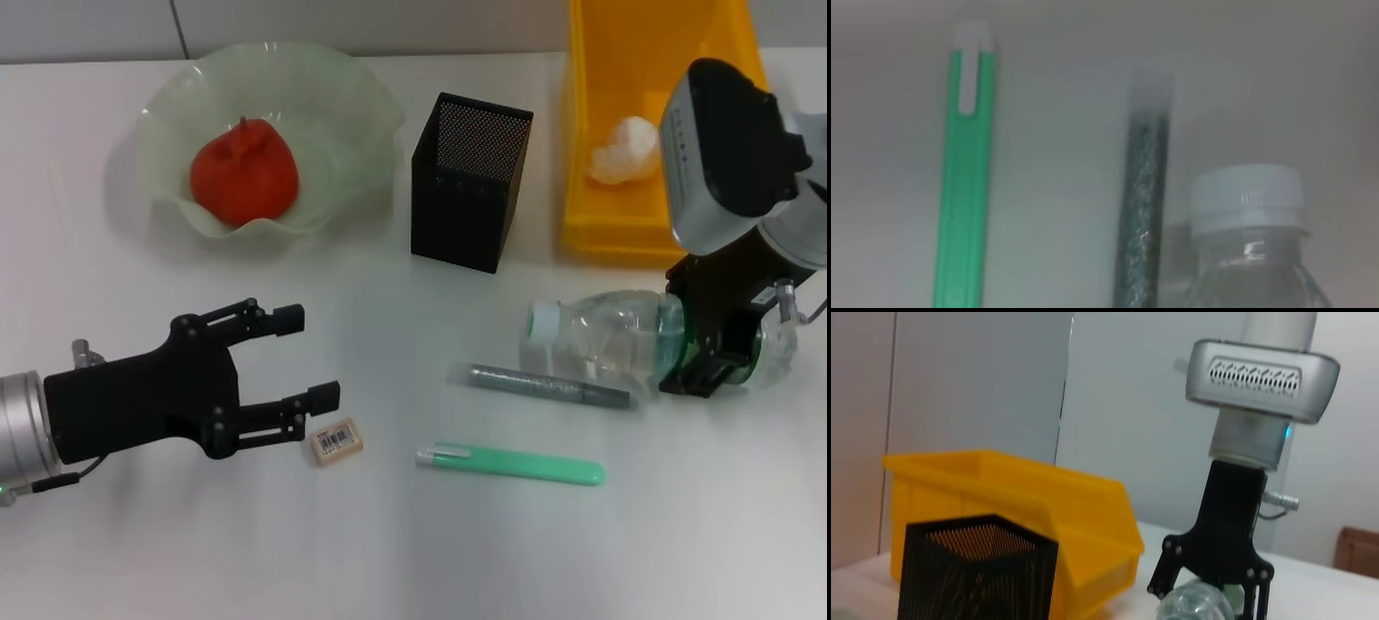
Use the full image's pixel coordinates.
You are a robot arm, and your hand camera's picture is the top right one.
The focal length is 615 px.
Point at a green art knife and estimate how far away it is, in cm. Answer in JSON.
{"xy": [961, 217], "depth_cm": 21.6}
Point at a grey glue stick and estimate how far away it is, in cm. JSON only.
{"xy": [1137, 268], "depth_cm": 21.4}
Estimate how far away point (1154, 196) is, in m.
0.223
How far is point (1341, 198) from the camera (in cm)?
22.6
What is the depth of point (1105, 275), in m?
0.217
